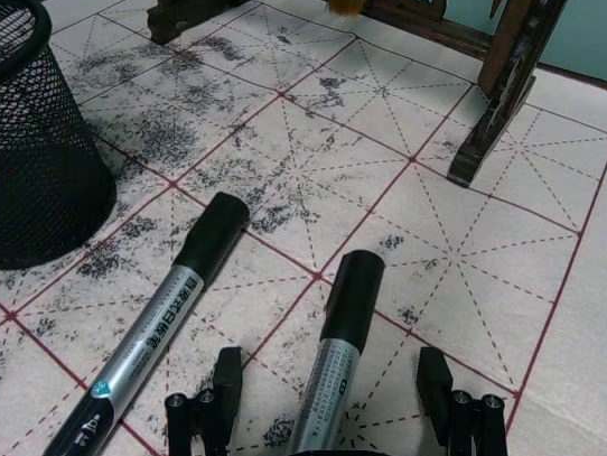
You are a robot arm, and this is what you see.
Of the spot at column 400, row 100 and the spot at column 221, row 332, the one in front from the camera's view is the spot at column 221, row 332.
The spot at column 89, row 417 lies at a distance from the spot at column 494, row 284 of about 18.3 centimetres.
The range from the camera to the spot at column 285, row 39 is 34.6 centimetres.
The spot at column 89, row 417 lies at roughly 16.1 centimetres from the camera.
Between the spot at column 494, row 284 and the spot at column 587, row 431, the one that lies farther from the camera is the spot at column 494, row 284.
